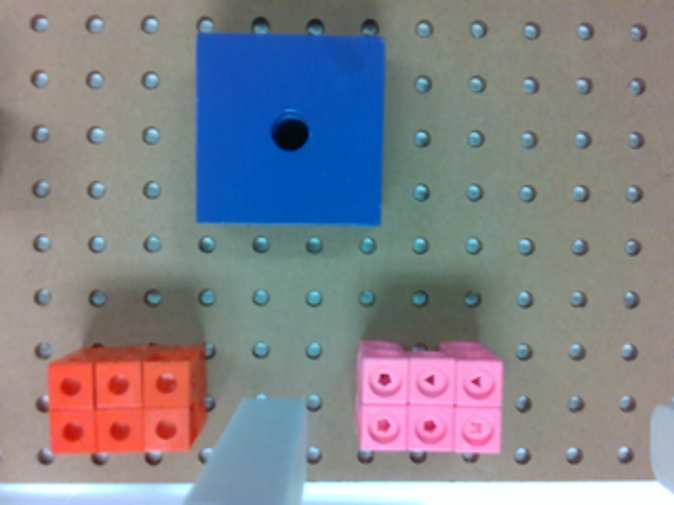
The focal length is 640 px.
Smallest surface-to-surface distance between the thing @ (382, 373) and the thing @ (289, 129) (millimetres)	53
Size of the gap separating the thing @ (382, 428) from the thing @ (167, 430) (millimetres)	69
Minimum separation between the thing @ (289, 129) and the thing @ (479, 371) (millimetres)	65
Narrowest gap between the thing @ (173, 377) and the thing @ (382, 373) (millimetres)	69
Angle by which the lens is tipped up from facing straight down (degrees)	3
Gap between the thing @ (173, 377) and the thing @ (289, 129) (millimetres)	58
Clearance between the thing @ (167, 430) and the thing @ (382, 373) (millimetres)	69
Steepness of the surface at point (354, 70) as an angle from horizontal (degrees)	1
